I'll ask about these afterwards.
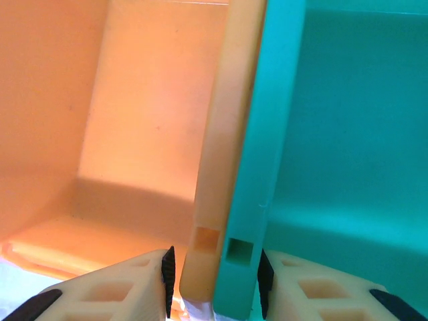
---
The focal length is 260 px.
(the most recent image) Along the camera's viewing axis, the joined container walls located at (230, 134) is 70 mm out.
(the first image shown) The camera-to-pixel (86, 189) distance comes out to 163 mm.
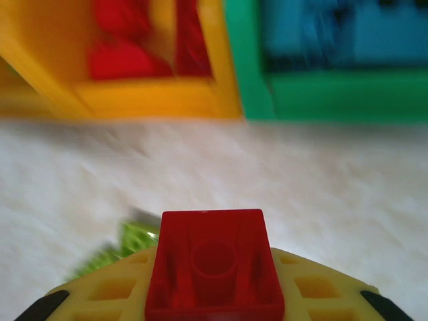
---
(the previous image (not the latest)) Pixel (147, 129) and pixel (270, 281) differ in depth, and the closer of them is pixel (270, 281).
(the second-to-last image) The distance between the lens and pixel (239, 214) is 67 mm.
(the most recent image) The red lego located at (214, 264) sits 70 mm from the camera.
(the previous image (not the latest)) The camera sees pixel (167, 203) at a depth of 154 mm.
